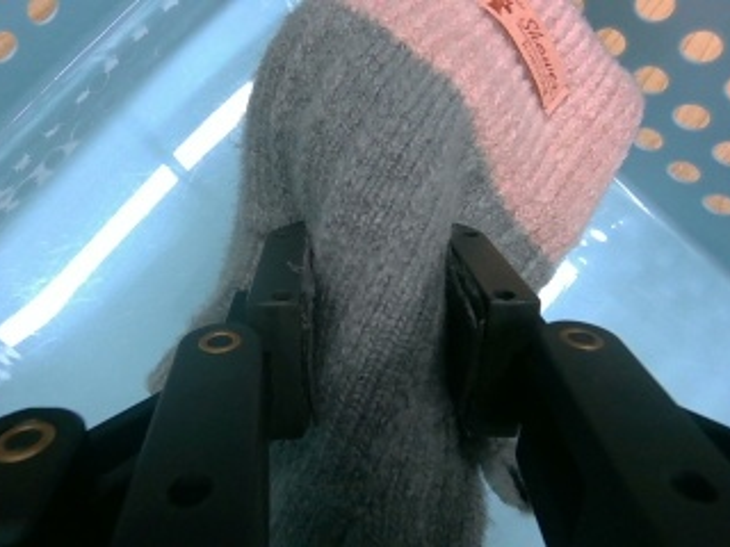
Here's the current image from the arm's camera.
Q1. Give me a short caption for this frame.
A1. Gripper holding a knit garment over a blue basket

Q2. Determine whether the small label at pixel (x=532, y=55) is positioned farther from the camera than the point at (x=270, y=358).
A2. yes

Q3. Depth of the point at (x=416, y=372) from the viewer? Use a full sentence.
A3. As far as I can tell, the point at (x=416, y=372) is 3.4 inches from the camera.

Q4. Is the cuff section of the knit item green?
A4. No, it's pink.

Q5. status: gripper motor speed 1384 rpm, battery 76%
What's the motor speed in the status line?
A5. 1384 rpm

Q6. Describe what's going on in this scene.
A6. A black two-jaw gripper has hold of a soft grey and pink knit item, possibly a glove or sock. It's above or inside a shiny blue plastic basket with round holes in its sides. A small tag with printed writing is attached to the pink part.

